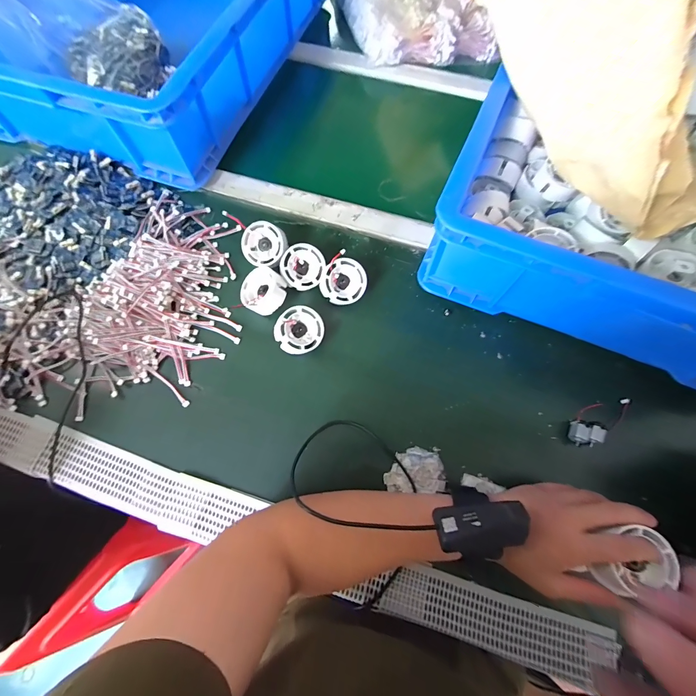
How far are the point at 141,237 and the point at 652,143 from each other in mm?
540

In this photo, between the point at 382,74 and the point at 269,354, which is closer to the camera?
the point at 269,354

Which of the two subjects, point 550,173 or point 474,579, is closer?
point 474,579

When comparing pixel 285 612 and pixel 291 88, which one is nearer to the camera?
pixel 285 612

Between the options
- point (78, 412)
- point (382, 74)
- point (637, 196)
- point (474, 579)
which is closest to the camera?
point (637, 196)

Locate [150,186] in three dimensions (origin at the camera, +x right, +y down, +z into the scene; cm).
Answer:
(-28.8, -23.6, 46.9)

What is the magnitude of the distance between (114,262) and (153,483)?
28.4cm

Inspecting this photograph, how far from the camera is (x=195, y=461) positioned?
35.9cm

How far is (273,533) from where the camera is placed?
10.19 inches

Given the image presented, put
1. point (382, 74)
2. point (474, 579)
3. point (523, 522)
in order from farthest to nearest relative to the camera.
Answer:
1. point (382, 74)
2. point (474, 579)
3. point (523, 522)

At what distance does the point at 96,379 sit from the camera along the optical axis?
38.5cm

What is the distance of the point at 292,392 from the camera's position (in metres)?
0.39

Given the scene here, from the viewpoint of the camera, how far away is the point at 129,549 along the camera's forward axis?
58.5cm

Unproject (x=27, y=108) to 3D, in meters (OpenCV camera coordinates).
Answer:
(-0.458, -0.342, 0.459)

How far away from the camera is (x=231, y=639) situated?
0.659 feet

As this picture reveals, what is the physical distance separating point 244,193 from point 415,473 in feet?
1.47

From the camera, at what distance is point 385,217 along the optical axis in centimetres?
45.7

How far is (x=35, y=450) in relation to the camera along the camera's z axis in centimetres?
35.9

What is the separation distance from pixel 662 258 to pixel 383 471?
37.5 centimetres

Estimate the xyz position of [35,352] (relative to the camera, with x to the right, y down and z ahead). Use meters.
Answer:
(-0.371, 0.006, 0.381)

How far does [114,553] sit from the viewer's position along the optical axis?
56.7 cm

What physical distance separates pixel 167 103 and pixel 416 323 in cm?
38.8

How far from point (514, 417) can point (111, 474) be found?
18.09 inches
